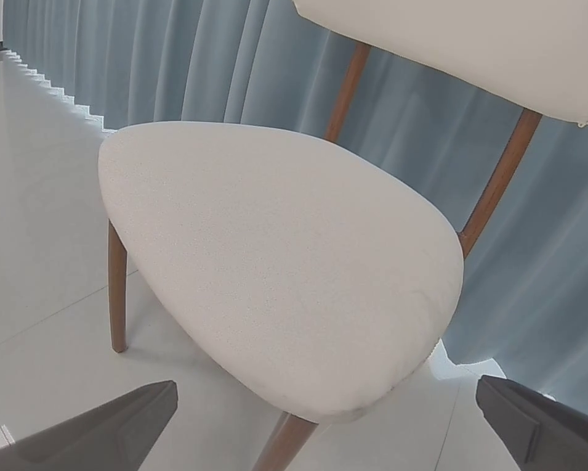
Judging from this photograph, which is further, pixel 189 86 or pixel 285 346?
pixel 189 86

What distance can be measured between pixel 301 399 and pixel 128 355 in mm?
543

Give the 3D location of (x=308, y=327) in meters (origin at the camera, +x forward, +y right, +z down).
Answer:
(0.186, 0.008, 0.055)

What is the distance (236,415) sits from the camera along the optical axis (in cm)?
53.7

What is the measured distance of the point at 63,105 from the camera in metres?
1.338

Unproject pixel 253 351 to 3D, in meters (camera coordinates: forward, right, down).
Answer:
(0.168, -0.023, 0.063)

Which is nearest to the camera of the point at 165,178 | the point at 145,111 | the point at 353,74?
the point at 165,178

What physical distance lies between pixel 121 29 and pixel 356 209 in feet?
3.642

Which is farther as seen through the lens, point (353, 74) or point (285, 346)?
point (353, 74)

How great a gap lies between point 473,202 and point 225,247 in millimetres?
494

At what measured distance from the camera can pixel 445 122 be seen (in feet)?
1.819

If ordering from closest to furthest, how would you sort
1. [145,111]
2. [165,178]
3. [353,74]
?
[165,178]
[353,74]
[145,111]

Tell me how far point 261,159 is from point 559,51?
13.44 inches

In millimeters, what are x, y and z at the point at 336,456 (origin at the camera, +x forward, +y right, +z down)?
(510, 71, 404)

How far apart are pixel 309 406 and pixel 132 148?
29.4 centimetres

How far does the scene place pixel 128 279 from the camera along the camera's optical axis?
2.317ft

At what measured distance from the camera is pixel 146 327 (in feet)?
2.056

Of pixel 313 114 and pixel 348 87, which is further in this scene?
pixel 313 114

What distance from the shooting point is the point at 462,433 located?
58.4 centimetres

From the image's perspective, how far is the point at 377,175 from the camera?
42.1 cm

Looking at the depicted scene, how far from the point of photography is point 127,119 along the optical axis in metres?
1.075

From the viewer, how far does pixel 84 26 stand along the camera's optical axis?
3.257 ft

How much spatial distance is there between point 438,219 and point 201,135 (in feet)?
1.000
